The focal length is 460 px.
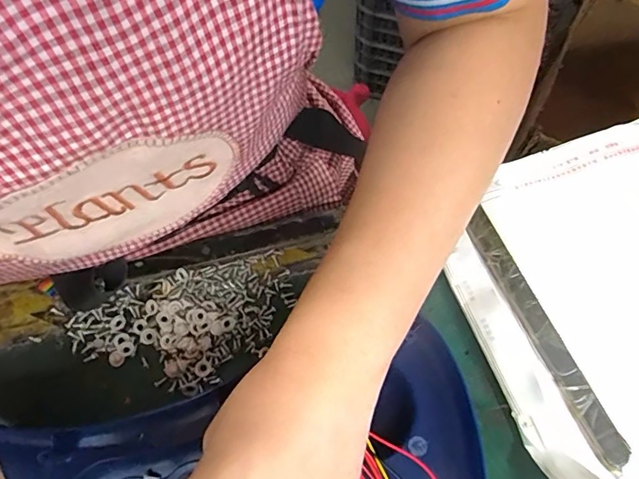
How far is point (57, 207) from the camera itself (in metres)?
0.207

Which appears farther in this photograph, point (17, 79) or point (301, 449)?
point (301, 449)

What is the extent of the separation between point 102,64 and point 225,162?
0.095 metres

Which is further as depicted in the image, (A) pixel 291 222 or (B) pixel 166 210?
(A) pixel 291 222

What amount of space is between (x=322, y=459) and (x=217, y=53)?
16.2 centimetres

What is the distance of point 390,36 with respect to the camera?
0.480m

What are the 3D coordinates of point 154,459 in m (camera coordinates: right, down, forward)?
(-0.091, 0.122, 0.255)

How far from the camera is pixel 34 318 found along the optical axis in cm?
30.8

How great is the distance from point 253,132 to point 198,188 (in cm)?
4.5

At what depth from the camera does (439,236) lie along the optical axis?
0.684ft

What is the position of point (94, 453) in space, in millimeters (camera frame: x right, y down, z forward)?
(-122, 116, 250)

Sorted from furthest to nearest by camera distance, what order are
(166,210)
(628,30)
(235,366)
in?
(628,30)
(235,366)
(166,210)

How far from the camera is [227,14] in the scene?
0.164 m

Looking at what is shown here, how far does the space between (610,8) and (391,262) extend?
1307mm

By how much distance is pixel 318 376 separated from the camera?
18.9 centimetres

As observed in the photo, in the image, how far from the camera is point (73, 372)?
0.294 metres

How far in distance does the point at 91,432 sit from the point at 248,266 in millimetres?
132

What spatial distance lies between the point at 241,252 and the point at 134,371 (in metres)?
0.102

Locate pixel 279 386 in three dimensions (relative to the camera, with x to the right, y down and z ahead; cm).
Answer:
(-1.7, 6.1, 18.9)

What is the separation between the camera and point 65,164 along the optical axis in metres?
0.174

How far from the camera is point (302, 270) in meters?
0.316

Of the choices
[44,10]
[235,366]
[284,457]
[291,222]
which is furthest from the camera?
[291,222]

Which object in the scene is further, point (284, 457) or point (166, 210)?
point (166, 210)
